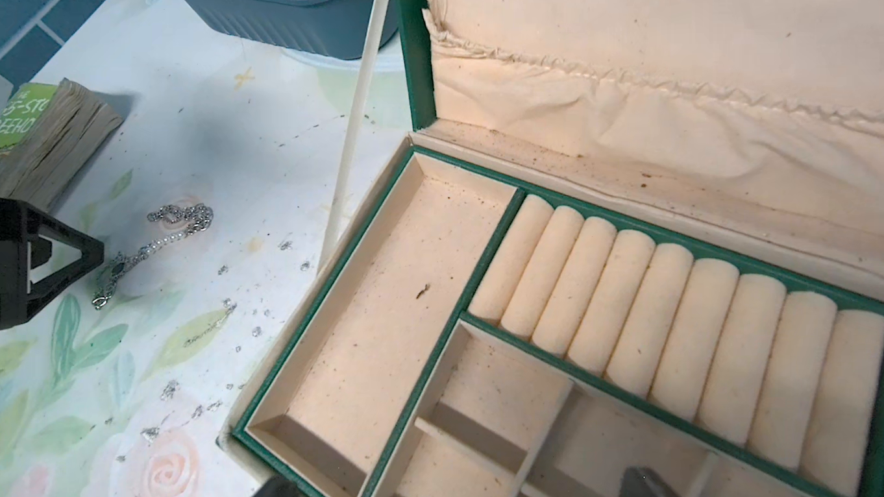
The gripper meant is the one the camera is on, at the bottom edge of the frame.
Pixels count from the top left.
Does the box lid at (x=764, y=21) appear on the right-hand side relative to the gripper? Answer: yes
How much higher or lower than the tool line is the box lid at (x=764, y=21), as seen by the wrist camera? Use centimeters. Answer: 8.3cm up
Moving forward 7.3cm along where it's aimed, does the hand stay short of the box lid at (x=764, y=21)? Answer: yes
